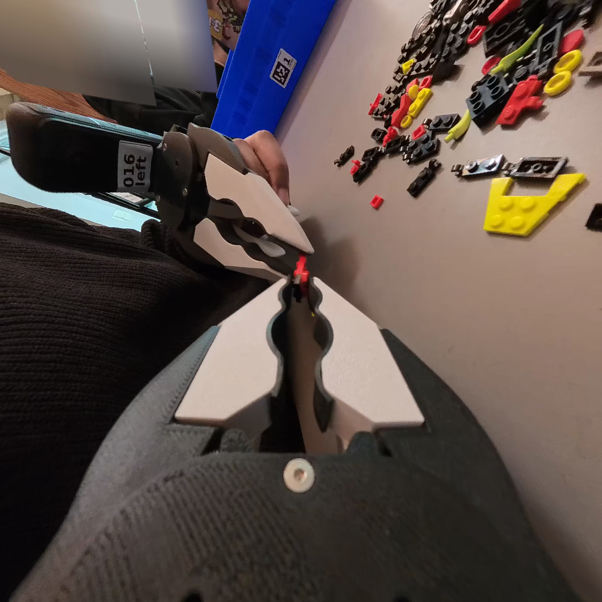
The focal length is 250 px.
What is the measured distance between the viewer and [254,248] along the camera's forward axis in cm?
18.3

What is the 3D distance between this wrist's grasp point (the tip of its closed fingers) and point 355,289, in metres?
0.053

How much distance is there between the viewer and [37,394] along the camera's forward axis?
0.518 feet

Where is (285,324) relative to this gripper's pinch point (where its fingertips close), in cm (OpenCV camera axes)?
(-1.6, 3.9, 11.2)

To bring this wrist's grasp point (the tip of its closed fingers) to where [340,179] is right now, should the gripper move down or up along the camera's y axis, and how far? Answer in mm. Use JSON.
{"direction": "up", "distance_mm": 101}

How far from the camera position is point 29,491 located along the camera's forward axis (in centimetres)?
13.6

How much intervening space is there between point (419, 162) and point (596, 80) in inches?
2.97

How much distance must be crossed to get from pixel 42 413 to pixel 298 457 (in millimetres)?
190

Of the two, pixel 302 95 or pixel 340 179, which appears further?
pixel 302 95

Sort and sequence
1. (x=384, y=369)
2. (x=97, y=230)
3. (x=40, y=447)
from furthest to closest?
(x=97, y=230) → (x=40, y=447) → (x=384, y=369)

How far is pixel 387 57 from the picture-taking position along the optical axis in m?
0.221

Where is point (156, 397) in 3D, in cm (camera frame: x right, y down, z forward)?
(-3.9, 2.6, 6.9)

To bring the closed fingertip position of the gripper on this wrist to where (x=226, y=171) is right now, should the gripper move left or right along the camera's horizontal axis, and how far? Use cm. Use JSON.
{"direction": "left", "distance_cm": 5.0}

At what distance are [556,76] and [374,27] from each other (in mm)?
232

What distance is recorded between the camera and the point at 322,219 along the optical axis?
0.250 metres

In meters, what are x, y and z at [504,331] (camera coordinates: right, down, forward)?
(0.084, 0.012, 0.104)

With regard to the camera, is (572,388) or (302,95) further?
(302,95)

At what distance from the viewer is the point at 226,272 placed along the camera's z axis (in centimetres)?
36.2

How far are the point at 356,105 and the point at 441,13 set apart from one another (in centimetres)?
8.5

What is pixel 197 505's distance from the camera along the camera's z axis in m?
0.046

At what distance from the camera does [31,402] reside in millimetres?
154

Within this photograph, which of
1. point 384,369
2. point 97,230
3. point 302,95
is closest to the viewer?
point 384,369

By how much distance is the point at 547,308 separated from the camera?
9.5 cm

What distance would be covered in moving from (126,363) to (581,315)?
26.8 centimetres

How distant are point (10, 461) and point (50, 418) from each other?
24 millimetres

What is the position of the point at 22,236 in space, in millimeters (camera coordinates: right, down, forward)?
(-272, -63, 247)
